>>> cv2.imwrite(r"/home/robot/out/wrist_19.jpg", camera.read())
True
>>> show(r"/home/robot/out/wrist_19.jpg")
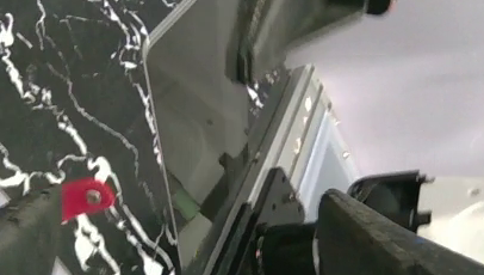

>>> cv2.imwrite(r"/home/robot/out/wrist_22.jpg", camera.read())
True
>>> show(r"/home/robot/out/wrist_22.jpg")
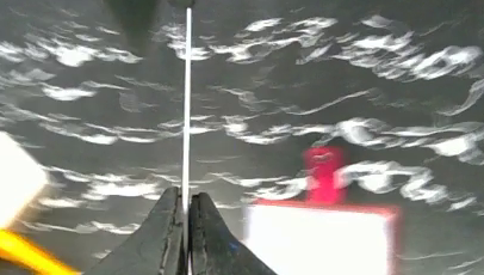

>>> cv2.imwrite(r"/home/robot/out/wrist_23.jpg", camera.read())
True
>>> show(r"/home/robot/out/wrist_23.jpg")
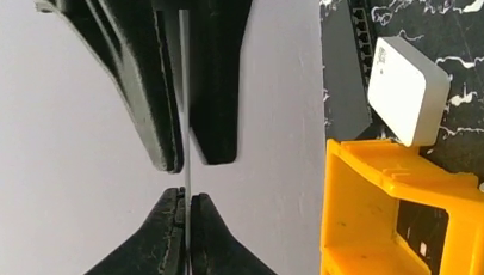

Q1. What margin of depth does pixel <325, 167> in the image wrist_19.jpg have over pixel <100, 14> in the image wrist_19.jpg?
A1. 29.3 cm behind.

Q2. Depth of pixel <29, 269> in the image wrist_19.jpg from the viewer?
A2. Maybe 11.5 cm.

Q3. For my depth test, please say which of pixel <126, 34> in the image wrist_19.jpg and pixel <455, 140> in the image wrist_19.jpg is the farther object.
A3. My answer is pixel <455, 140> in the image wrist_19.jpg.

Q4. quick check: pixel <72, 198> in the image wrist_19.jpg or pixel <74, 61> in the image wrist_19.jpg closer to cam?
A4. It looks like pixel <72, 198> in the image wrist_19.jpg is nearer.

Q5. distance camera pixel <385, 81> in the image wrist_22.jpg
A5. Looks like 44.1 cm.

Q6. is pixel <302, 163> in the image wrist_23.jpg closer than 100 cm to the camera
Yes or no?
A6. yes

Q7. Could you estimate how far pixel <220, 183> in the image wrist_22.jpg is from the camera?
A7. Roughly 43.1 cm.

